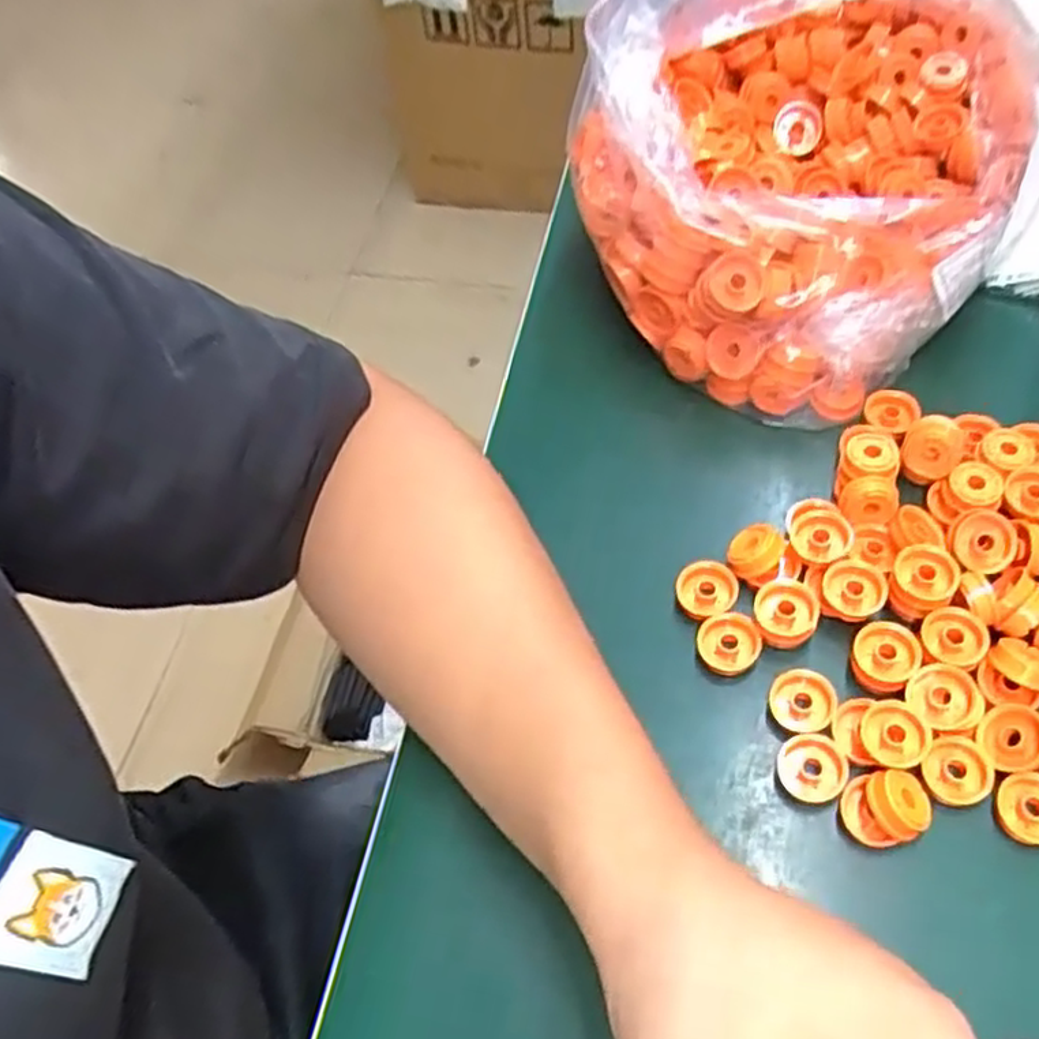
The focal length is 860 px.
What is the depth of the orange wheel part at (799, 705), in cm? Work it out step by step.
Endpoints: (767, 701), (839, 701)
Physical size ~ 2.8 cm
Size in pixels = 839 - 767 = 72 px
Depth = focal length * physical size / size in pixels = 860 * 2.8 / 72 = 33.4 cm
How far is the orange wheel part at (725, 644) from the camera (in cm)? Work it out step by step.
Endpoints: (695, 644), (763, 644)
Physical size ~ 2.8 cm
Size in pixels = 763 - 695 = 68 px
Depth = focal length * physical size / size in pixels = 860 * 2.8 / 68 = 35.4 cm
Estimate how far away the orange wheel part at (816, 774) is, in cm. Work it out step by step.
Endpoints: (775, 769), (849, 769)
Physical size ~ 2.8 cm
Size in pixels = 849 - 775 = 74 px
Depth = focal length * physical size / size in pixels = 860 * 2.8 / 74 = 32.5 cm
